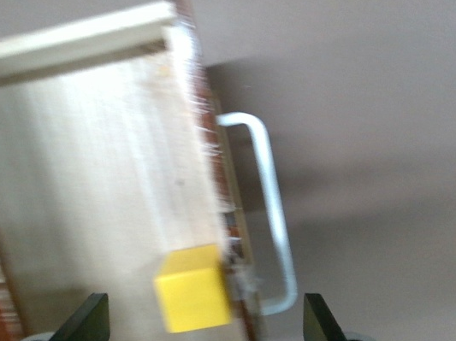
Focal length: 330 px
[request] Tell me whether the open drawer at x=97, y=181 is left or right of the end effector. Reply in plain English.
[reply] To bring the tool in line with the open drawer at x=97, y=181, nudge it left.
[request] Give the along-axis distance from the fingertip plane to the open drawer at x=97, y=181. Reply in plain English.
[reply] In the gripper's forward direction, the gap from the tips to the open drawer at x=97, y=181 measures 12.3 cm.
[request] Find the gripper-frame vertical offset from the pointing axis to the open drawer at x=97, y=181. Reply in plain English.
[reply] In gripper coordinates, the vertical correction needed to align with the open drawer at x=97, y=181 is 4.7 cm up.
